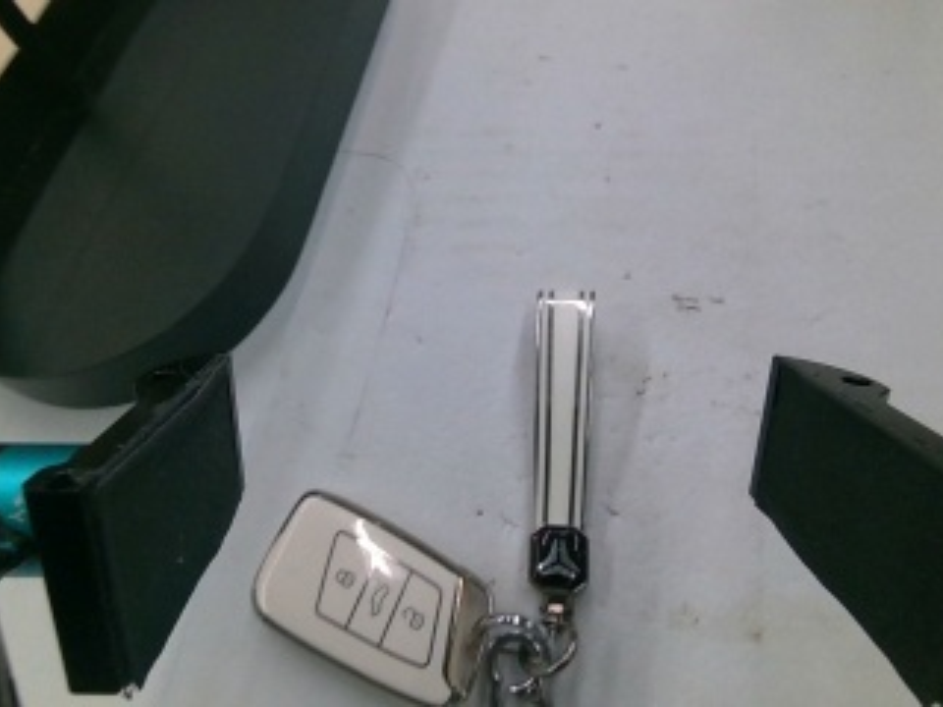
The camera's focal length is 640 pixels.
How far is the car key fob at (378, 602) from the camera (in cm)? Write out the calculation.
Physical size ≈ 6.5 cm
Edges: (271, 545), (479, 656)
Size in pixels = sqrt((479 - 271)^2 + (656 - 545)^2) = 236 px
Depth = focal length * physical size / size in pixels = 640 * 6.5 / 236 = 17.6 cm
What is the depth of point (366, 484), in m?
0.20
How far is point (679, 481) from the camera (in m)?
0.19
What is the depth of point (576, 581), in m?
0.17
